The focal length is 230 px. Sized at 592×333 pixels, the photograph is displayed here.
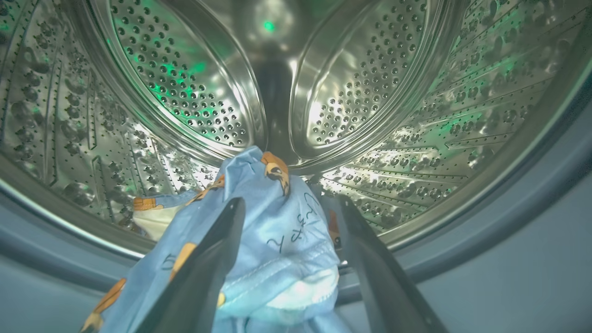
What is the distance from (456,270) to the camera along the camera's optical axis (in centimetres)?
12.1

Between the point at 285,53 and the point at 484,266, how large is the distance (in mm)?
329

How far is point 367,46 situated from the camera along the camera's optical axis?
0.322 m

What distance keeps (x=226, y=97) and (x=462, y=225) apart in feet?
1.114

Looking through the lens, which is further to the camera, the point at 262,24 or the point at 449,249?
the point at 262,24

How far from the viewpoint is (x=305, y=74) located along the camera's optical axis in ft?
1.111

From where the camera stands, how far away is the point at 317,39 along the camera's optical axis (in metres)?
0.314

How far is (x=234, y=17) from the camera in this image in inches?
11.59

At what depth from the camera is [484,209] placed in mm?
120

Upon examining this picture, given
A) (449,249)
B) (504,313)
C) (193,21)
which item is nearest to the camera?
(504,313)

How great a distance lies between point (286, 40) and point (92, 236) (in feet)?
1.030

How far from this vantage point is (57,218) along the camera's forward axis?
0.142m

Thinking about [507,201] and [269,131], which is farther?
[269,131]

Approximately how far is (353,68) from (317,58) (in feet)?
0.189

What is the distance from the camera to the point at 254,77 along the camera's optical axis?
340mm

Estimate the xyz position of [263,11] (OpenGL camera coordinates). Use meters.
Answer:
(-0.046, 0.221, -0.291)

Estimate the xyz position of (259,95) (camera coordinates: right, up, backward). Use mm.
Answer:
(-61, 130, -352)
